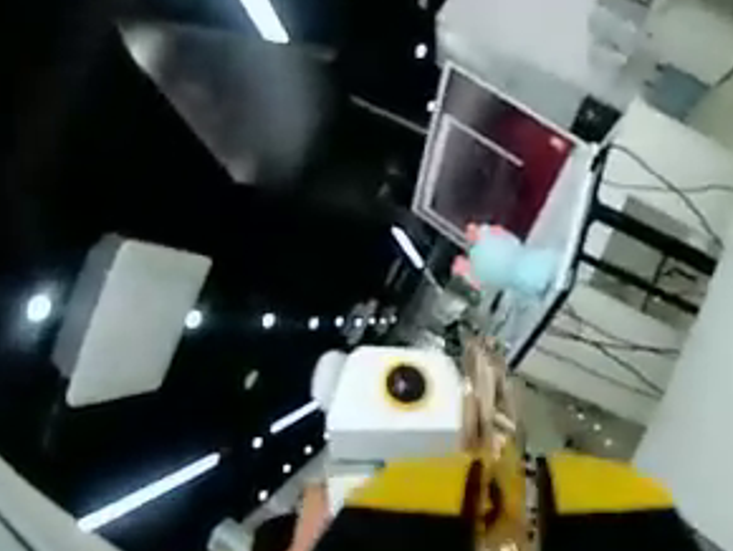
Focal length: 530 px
Depth to the spot at pixel (109,499), please. (Unit: m)
4.01 meters
Identify the one closer to the camera: the spot at pixel (337,11) or the spot at pixel (337,337).
The spot at pixel (337,11)
I'd like the distance from the camera to the spot at pixel (74,393). (Unit: m)
2.59 meters
Need depth of the spot at pixel (696,127) from the camera. (Unit: m)
3.26 meters
Which is the more distant of the spot at pixel (107,274) and the spot at pixel (99,509)?
The spot at pixel (99,509)
